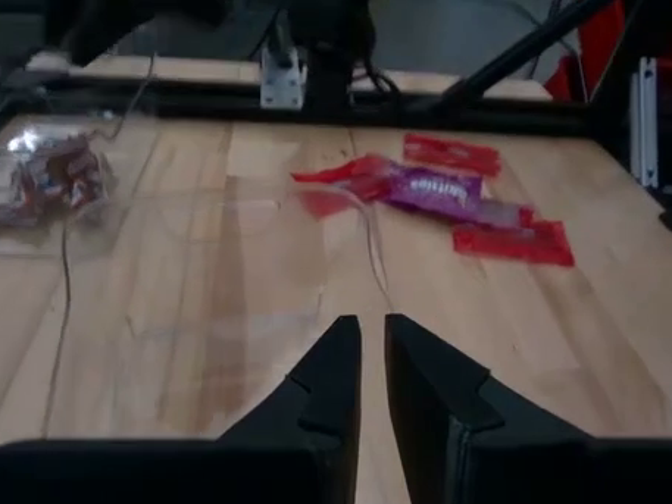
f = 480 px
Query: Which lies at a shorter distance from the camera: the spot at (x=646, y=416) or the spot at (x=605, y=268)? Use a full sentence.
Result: For the spot at (x=646, y=416) versus the spot at (x=605, y=268), closer to the camera is the spot at (x=646, y=416).
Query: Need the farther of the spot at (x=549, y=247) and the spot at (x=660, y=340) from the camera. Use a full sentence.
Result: Of the pair the spot at (x=549, y=247) and the spot at (x=660, y=340), the one farther out is the spot at (x=549, y=247).
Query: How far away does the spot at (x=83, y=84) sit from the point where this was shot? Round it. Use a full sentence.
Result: The distance from the camera to the spot at (x=83, y=84) is 57 centimeters.
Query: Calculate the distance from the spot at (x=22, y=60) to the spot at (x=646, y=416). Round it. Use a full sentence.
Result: The estimated distance from the spot at (x=646, y=416) to the spot at (x=22, y=60) is 72 centimeters.
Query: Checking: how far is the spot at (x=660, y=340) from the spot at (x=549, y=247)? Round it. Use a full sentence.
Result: The actual distance between the spot at (x=660, y=340) and the spot at (x=549, y=247) is close to 12 centimeters.
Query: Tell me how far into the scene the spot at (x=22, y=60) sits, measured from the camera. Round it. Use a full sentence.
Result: From the lens, the spot at (x=22, y=60) is about 56 centimeters away.
